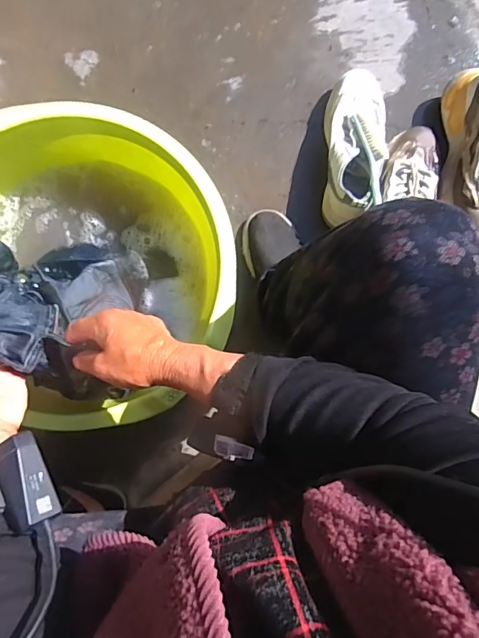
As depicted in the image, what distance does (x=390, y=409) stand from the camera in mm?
310

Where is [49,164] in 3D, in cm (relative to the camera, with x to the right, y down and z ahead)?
(-27.6, -22.4, 63.4)

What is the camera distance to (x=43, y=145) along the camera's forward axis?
592mm

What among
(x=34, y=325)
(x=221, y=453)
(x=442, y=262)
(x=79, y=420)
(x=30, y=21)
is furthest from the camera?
(x=30, y=21)

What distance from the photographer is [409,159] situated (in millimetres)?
720

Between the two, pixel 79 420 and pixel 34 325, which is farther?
pixel 79 420

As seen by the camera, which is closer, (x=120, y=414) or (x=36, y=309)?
(x=36, y=309)

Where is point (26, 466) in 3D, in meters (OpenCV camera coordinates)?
(-0.164, 0.114, 0.333)

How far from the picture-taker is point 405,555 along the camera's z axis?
0.201 metres

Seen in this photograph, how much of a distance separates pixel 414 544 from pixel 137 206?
587mm

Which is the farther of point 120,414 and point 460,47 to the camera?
point 460,47

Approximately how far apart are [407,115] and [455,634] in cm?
82.4

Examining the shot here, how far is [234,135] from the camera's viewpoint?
77.1cm

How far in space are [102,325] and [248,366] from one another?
0.475 feet

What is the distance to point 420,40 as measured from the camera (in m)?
0.812

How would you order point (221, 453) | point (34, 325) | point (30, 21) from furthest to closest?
point (30, 21), point (34, 325), point (221, 453)

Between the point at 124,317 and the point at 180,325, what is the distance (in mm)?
250

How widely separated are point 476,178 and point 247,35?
46.2cm

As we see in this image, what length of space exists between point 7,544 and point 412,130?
794 mm

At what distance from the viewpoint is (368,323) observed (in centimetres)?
33.6

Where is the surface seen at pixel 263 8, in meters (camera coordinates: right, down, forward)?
(0.042, -0.551, 0.788)

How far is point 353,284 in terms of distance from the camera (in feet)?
1.126

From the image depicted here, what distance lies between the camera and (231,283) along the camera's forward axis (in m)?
0.560
